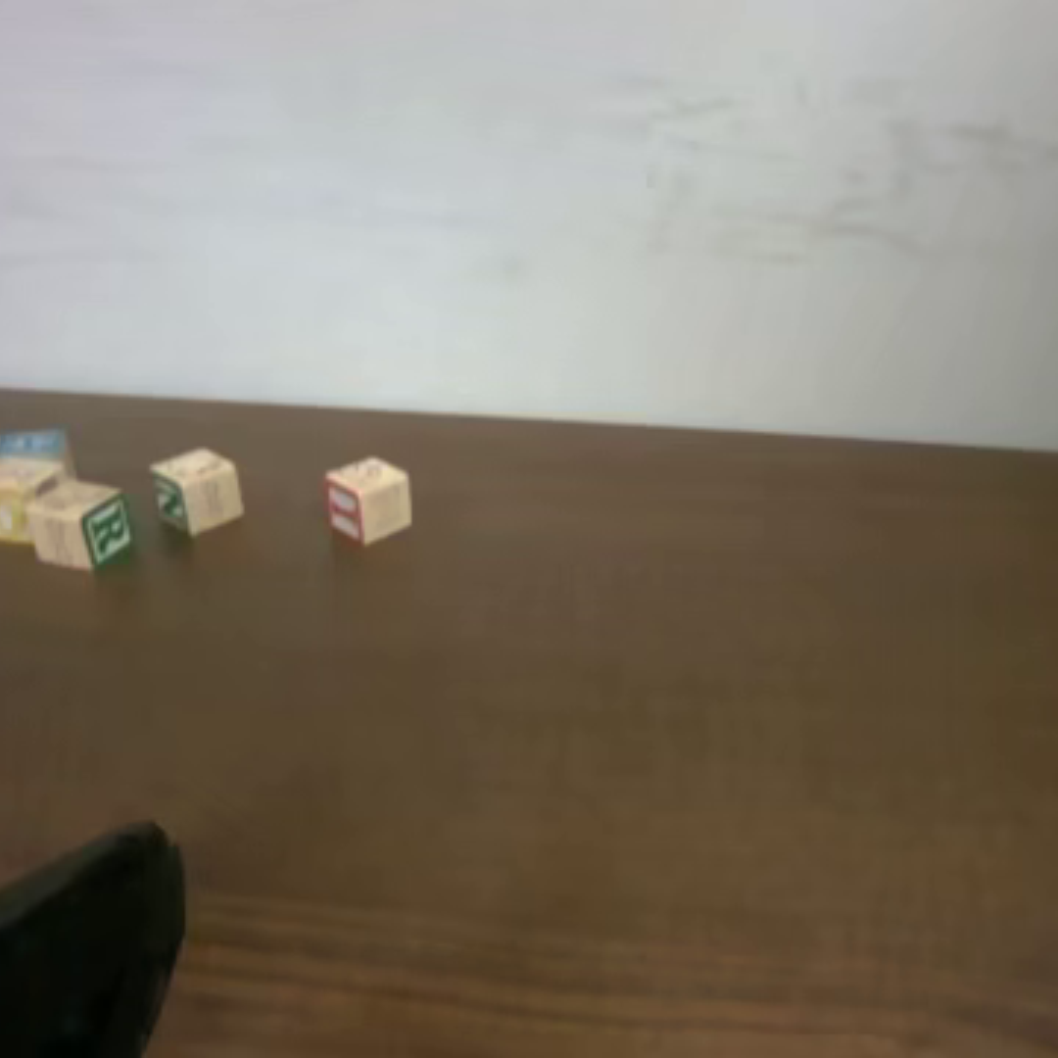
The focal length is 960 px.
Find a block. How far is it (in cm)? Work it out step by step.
Position in the image: (368, 486)
Endpoints: (368, 459), (368, 542)
Apparent size = 542 − 459 = 83 px
Real size ≈ 4.2 cm
Depth = focal length × real size / apparent size = 960 × 4.2 / 83 = 48.6 cm
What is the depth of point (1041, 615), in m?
0.459
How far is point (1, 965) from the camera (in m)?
0.069
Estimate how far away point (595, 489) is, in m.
0.551
